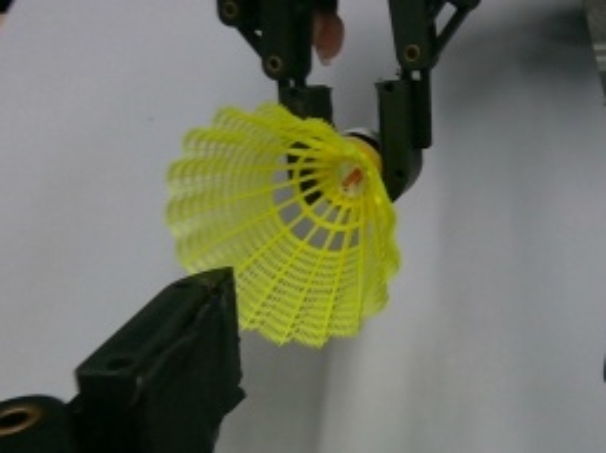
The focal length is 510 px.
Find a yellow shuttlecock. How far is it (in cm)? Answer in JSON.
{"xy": [281, 211], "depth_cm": 15.2}
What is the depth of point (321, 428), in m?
0.247
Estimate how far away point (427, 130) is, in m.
0.174
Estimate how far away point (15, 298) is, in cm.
30.8
